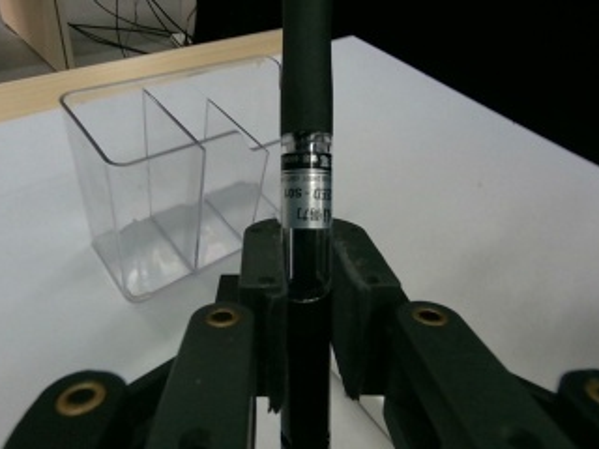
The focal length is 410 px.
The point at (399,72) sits 21in from the camera.
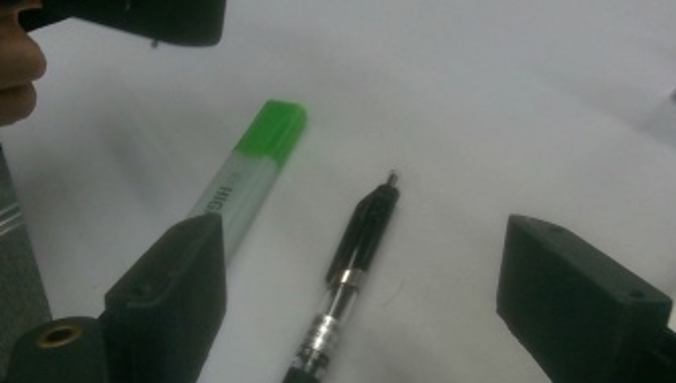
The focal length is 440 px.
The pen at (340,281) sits 7in from the camera.
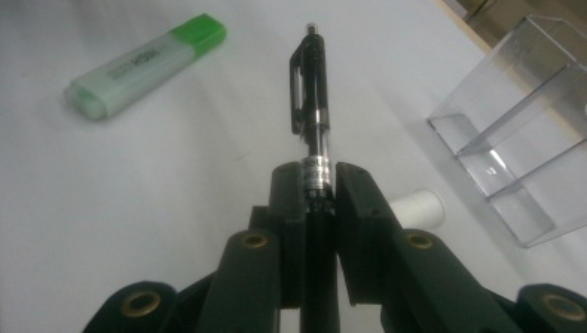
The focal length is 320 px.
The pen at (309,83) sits 5in from the camera.
